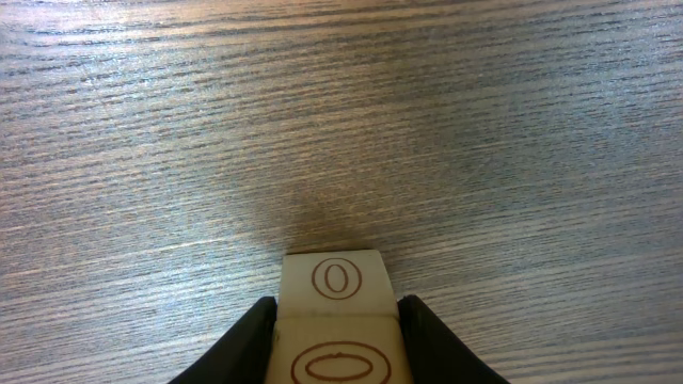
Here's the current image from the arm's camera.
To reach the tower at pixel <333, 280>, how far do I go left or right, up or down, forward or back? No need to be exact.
left 1 mm, up 10 mm, forward 3 mm
